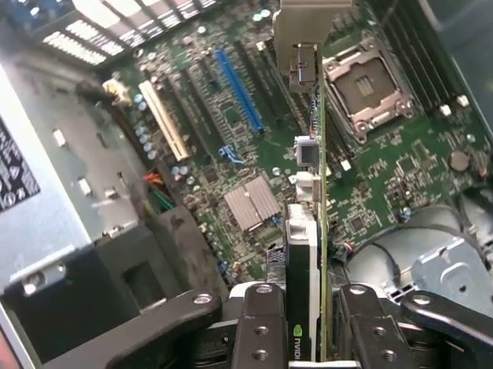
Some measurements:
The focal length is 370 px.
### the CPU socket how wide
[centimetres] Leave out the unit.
7.8

